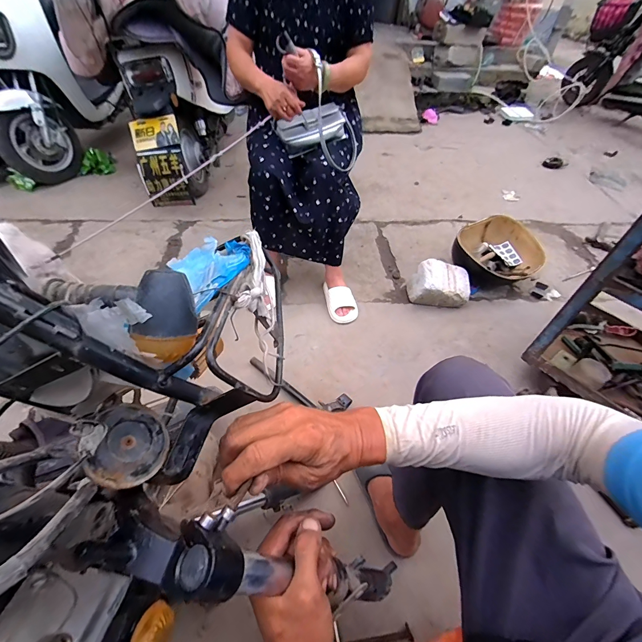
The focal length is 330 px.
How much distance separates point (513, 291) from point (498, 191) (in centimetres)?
93.2

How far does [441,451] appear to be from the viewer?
330 millimetres

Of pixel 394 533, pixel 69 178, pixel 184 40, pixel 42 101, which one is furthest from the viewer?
pixel 69 178

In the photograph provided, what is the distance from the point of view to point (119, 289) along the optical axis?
0.230 m

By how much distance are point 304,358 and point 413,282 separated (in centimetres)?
56.8

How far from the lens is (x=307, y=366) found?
109.6 cm

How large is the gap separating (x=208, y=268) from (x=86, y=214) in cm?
182.2

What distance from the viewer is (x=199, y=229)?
162.4 centimetres

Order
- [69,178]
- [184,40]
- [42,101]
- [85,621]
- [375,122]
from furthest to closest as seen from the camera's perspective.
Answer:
[375,122] > [69,178] > [42,101] > [184,40] > [85,621]

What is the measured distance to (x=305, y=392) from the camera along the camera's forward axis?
1.032 meters

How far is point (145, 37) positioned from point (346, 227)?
3.751 ft

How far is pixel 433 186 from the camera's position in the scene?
6.902 ft

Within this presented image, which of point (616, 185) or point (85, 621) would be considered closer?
point (85, 621)

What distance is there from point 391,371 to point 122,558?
94.2cm

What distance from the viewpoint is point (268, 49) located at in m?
1.015

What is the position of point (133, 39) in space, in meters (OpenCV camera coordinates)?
(-0.755, -1.137, 1.311)

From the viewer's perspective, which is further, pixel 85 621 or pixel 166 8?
pixel 166 8

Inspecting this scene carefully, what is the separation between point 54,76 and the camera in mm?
1621

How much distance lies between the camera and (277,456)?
10.15 inches

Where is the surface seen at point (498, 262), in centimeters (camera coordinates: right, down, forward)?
(77.1, -25.5, 141.6)

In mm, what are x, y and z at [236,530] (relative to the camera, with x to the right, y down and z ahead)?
(-196, 489, 759)

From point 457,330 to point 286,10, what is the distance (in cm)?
115.9

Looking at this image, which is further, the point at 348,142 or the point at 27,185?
the point at 27,185
